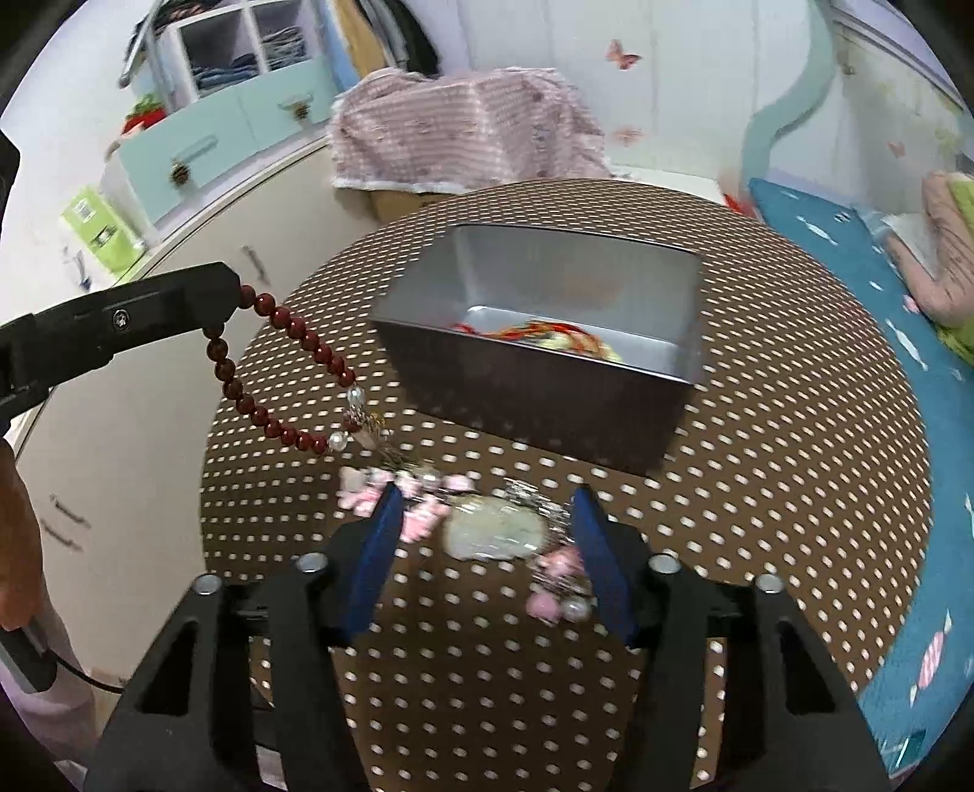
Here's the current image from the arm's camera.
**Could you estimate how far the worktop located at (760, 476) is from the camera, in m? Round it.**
I'd estimate 0.15 m.

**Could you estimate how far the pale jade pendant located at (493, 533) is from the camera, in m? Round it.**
I'd estimate 0.15 m.

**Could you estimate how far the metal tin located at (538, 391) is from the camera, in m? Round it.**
I'd estimate 0.15 m.

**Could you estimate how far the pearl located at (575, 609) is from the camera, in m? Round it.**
I'd estimate 0.13 m.

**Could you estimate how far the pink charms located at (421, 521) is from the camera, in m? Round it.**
I'd estimate 0.17 m.

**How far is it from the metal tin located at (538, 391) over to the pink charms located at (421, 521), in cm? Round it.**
Roughly 8 cm.

